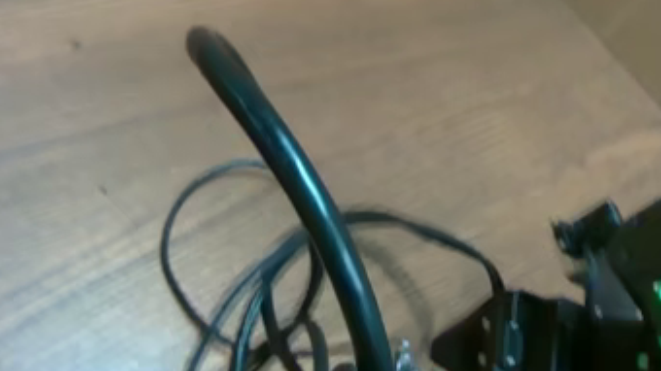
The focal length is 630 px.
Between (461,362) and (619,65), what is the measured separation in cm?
71.2

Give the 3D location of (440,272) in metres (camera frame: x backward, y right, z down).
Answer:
(-0.579, 0.102, 0.080)

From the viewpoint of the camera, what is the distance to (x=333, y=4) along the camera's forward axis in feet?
2.44

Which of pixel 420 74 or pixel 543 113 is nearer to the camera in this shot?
pixel 420 74

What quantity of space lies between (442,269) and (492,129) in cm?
22.0

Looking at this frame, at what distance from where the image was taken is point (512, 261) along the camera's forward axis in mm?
620

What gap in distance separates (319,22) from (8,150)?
35.6cm

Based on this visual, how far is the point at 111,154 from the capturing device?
20.57 inches

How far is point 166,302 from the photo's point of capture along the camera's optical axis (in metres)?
0.47

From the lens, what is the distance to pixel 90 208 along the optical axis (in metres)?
0.49

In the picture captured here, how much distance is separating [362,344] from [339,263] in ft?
0.04

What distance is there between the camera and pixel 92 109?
1.773 ft

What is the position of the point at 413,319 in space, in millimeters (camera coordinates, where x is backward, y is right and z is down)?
(-539, 72, 115)

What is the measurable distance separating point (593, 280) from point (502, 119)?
0.39 meters

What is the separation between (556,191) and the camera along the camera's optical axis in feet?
2.32

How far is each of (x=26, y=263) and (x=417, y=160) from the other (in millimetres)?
365

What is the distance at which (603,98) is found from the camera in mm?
861

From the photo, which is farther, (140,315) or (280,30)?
(280,30)

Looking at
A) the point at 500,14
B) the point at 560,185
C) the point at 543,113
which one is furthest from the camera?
the point at 500,14

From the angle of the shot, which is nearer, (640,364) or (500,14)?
(640,364)

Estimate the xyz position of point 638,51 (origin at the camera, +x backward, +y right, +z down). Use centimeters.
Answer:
(-90.9, 46.6, -20.3)

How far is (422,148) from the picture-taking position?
2.179 feet

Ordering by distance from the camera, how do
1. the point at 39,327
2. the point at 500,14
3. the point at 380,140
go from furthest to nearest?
1. the point at 500,14
2. the point at 380,140
3. the point at 39,327
